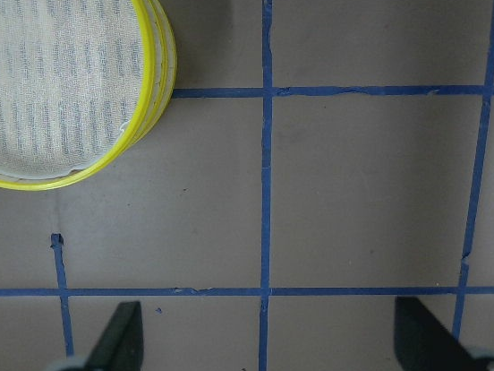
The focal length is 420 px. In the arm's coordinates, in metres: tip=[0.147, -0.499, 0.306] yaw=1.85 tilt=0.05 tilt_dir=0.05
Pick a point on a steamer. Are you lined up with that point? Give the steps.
Steamer: at (35, 60)
Going straight down, the gripper lands at: (249, 164)
Offset right in the picture ≈ -0.184 m
Offset up in the picture ≈ 0.112 m
Picture right, in the arm's axes = (cos(yaw), sin(yaw)) = (cos(1.85), sin(1.85)) = (-0.276, 0.961)
Picture up, in the arm's axes = (-sin(yaw), cos(yaw)) = (-0.961, -0.276)
Move = offset right × picture right + offset up × picture up = -0.184 × (-0.276, 0.961) + 0.112 × (-0.961, -0.276) = (-0.057, -0.208) m
Target = tip + move = (0.147, -0.499) + (-0.057, -0.208) = (0.090, -0.707) m
Length of the move = √((-0.057)² + (-0.208)²) = 0.216 m
Lined up (within 0.02 m)? 0.216 ≥ 0.02, so no
